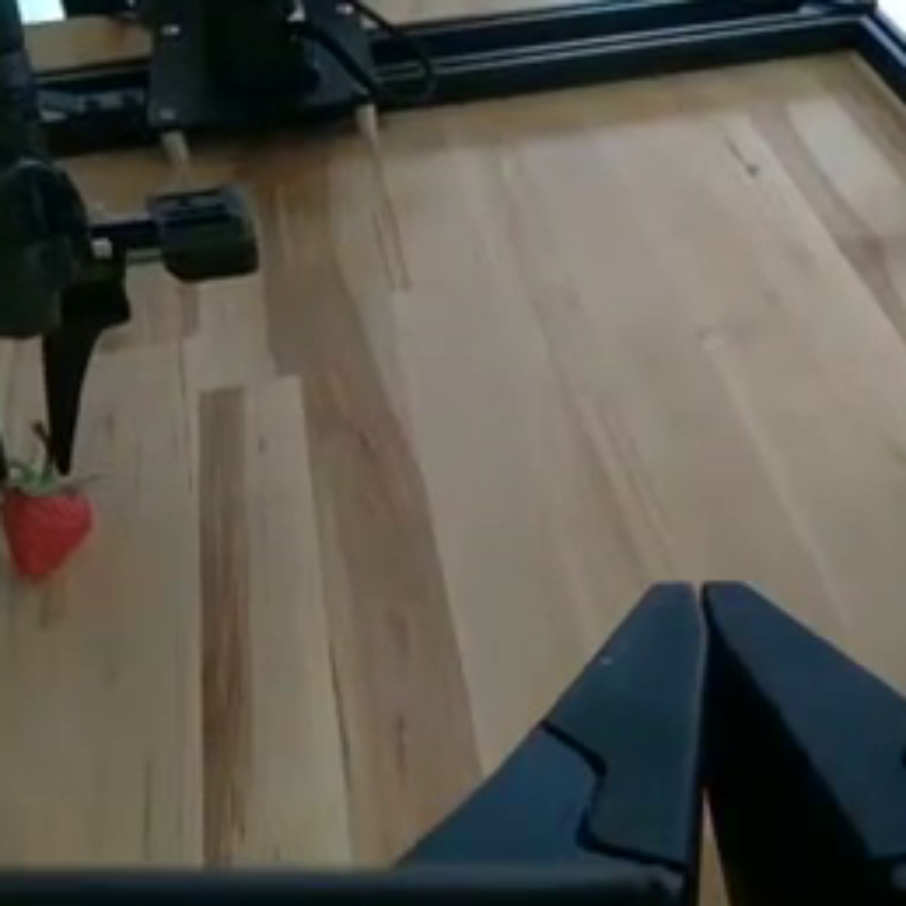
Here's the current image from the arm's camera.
Prompt: Is the red toy strawberry at x=43, y=501 too wide for gripper fingers that max out at 20 millimeters?
Response: yes

Prompt: To sit in the horizontal centre of the image, should the red toy strawberry at x=43, y=501 move right or left?
Response: right

